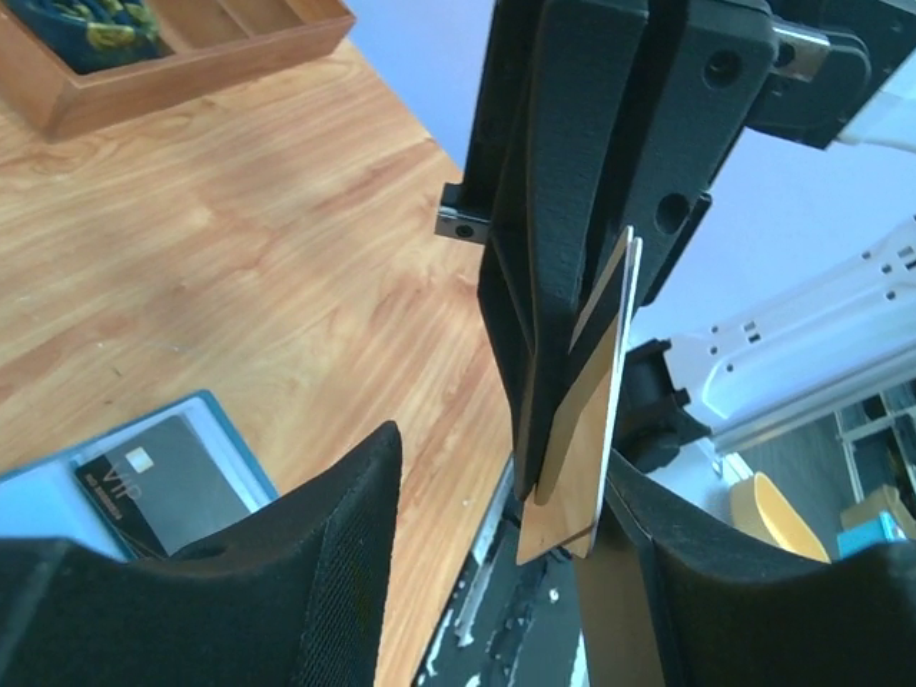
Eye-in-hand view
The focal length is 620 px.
Let me know the depth of the black VIP card. I need it in centimeters. Digits only. 29.8
Does reaching the black VIP card mean moving the hand left or right? left
